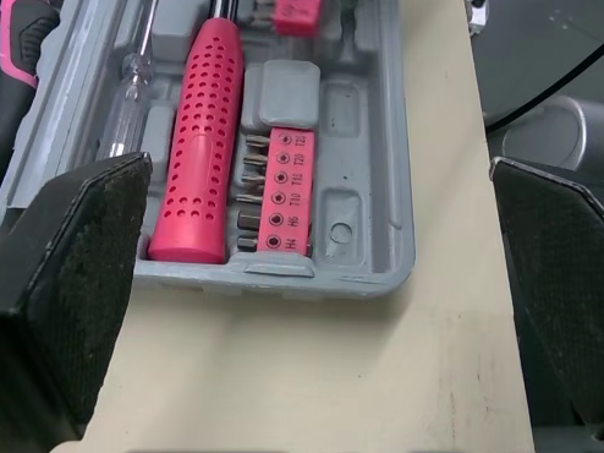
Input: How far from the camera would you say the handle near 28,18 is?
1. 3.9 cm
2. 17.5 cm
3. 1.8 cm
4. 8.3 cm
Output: 2
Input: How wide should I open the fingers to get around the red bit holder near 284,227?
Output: 1.6 cm
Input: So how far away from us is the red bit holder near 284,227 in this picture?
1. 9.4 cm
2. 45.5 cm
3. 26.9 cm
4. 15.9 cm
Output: 4
